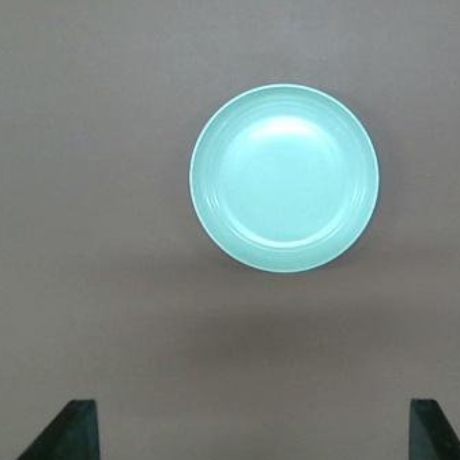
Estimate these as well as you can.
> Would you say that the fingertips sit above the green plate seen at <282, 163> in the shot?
No
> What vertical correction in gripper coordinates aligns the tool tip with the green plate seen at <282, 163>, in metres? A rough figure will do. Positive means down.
-0.08
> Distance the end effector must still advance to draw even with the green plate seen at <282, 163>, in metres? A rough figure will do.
0.41
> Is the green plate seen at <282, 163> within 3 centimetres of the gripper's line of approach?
No
